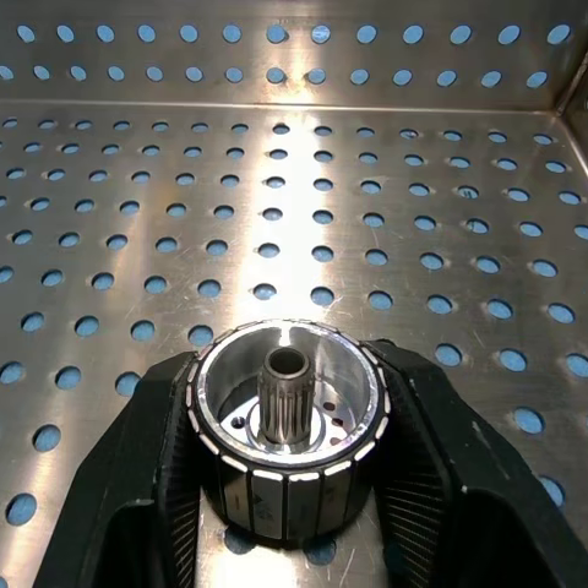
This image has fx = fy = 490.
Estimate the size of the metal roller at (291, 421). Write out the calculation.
Actual size ~ 4.2 cm
Opposite edges: (270, 320), (316, 534)
Apparent size = sqrt((316 - 270)**2 + (534 - 320)**2) = 219 px
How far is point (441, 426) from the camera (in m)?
0.072
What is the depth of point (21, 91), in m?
0.218
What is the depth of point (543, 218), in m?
0.159
